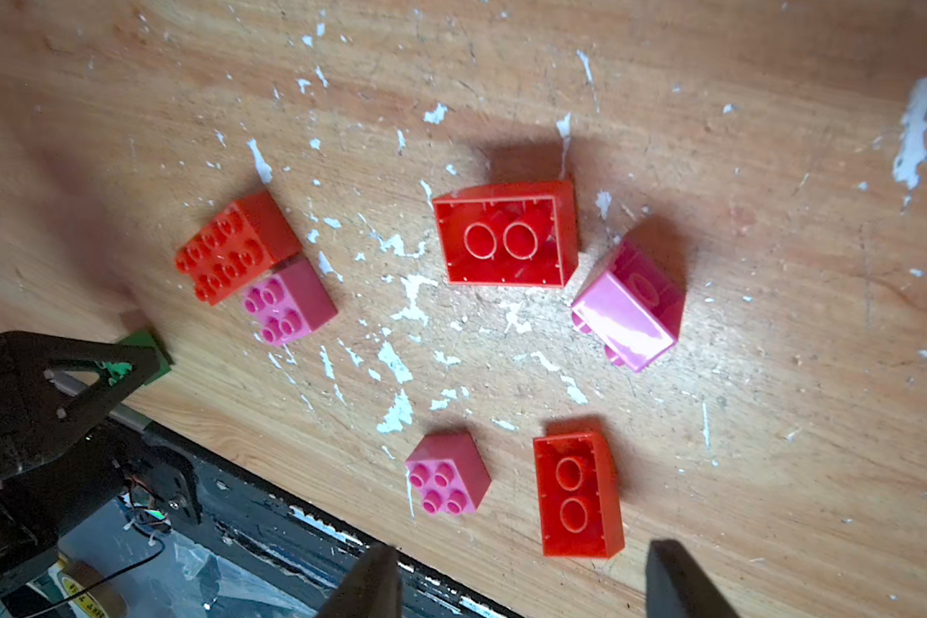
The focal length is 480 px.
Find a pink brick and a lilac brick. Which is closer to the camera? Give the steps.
Pink brick: pixel (289, 306), depth ~ 23.8 cm
Lilac brick: pixel (630, 306), depth ~ 15.5 cm
Depths: 15.5 < 23.8
Answer: lilac brick
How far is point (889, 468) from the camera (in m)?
0.178
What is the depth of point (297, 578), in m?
0.399
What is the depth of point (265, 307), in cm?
24.4
